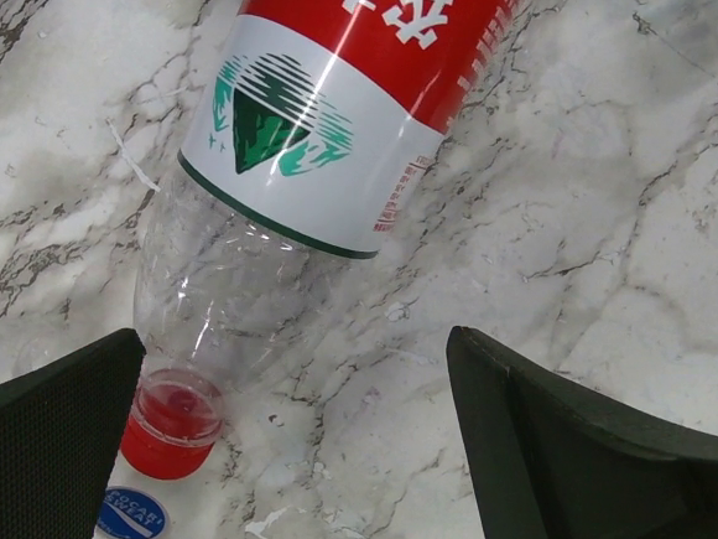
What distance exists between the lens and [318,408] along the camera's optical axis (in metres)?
0.202

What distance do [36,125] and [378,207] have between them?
0.131 metres

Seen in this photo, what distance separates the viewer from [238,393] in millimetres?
199

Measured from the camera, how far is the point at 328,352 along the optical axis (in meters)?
0.200

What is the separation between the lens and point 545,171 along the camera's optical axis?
0.198 meters

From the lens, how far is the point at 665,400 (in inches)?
8.42

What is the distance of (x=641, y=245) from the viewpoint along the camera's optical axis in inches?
8.07

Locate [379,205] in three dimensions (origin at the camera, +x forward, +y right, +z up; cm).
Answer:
(13.4, 0.5, 1.6)

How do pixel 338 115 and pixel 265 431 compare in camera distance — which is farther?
pixel 265 431

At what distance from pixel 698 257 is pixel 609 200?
0.041 m

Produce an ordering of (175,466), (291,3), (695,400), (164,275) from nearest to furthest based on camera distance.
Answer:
(291,3) → (175,466) → (164,275) → (695,400)

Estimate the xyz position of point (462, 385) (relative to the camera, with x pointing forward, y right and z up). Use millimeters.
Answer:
(142, 27, -30)

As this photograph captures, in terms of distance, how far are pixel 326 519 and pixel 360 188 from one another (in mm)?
141

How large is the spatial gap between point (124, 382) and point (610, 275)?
0.171 metres

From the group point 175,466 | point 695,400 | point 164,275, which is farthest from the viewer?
point 695,400

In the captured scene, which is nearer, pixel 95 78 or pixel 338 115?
pixel 338 115

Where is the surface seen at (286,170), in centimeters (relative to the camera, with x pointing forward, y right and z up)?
(12.9, -1.8, 2.4)

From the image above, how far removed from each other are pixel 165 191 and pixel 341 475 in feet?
0.411

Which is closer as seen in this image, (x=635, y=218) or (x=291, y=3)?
(x=291, y=3)

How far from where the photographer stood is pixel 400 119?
0.128m

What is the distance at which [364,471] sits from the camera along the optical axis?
20.7 centimetres

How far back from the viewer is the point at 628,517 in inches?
2.70

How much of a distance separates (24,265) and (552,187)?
0.194m
